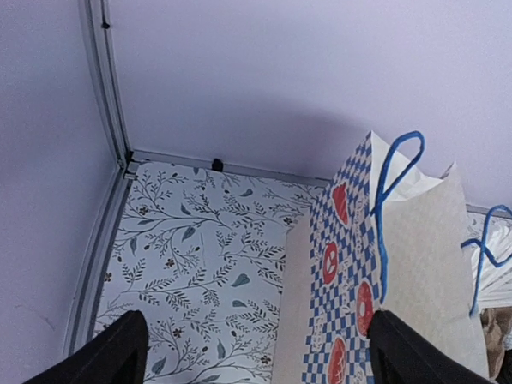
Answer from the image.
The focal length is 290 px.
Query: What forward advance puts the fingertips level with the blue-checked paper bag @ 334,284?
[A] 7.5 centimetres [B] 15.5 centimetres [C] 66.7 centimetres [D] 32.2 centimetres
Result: B
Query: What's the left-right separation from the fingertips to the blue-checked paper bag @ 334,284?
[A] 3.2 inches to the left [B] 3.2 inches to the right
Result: B
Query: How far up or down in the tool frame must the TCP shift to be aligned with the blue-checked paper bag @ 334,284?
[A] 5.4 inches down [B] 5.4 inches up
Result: A
